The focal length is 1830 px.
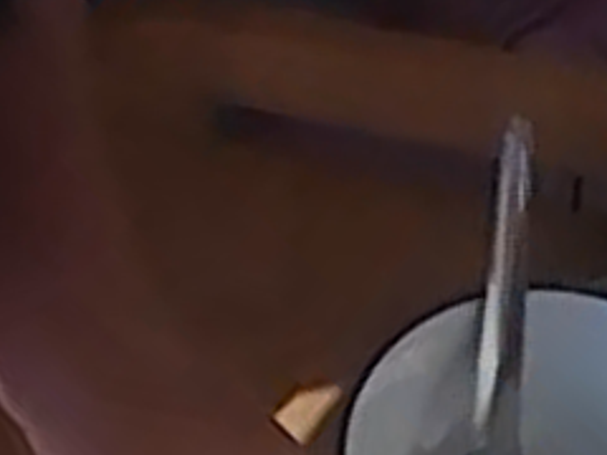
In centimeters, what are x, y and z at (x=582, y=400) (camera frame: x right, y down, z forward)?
(8.9, 5.5, 58.2)

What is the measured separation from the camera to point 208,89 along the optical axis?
2.231ft

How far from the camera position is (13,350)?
0.420 m

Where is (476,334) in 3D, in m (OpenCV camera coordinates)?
(0.054, 0.034, 0.569)

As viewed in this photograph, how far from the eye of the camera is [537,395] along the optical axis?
58.4 centimetres

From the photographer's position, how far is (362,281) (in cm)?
68.4

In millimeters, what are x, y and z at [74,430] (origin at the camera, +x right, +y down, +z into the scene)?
(-52, 47, 418)

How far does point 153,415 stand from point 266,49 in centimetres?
26.5

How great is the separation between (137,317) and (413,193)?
0.272 m

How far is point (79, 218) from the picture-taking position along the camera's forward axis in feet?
1.400

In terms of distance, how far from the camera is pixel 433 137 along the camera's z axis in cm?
66.6

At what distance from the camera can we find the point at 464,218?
67.5 centimetres

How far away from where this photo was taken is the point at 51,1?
0.428 m

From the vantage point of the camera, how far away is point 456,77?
647 mm
